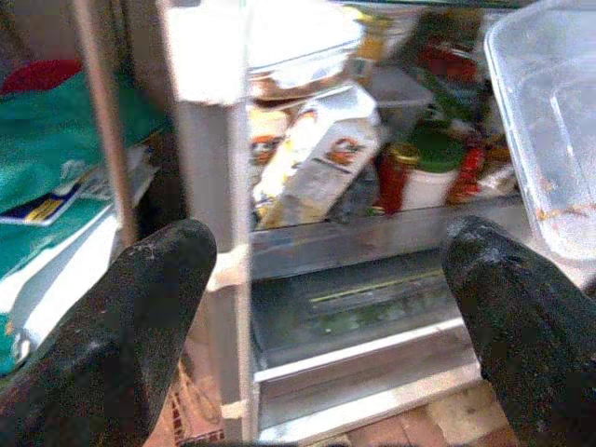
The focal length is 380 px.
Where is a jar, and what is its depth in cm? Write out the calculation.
Pixel: (400, 158)
Endpoints: (382, 205), (405, 144)
Size in the image = √((405 - 382)² + (205 - 144)²) = 65 px
True size ≈ 8.1 cm
Depth = focal length × true size / size in the image = 380 × 8.1 / 65 = 47.4 cm
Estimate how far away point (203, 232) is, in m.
0.096
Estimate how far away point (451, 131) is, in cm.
48.0
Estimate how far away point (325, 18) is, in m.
0.338
